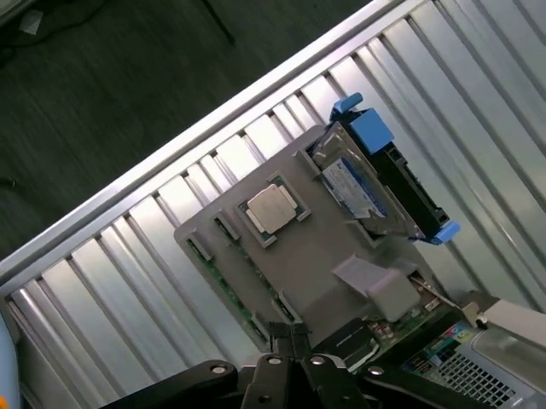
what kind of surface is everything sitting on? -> a ribbed silver metal surface
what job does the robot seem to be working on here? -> it looks like it's assembling or taking apart computer hardware.
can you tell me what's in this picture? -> a top-down view of computer parts on a grey board, with a processor, a hard drive in a blue and black holder and green circuit strips, all on a ribbed metal surface with a black gripper at the bottom edge.
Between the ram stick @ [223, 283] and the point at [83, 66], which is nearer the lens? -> The ram stick @ [223, 283]
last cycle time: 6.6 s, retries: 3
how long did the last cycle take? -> 6.6 seconds
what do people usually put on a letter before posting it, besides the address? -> a postage stamp
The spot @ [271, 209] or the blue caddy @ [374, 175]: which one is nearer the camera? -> The blue caddy
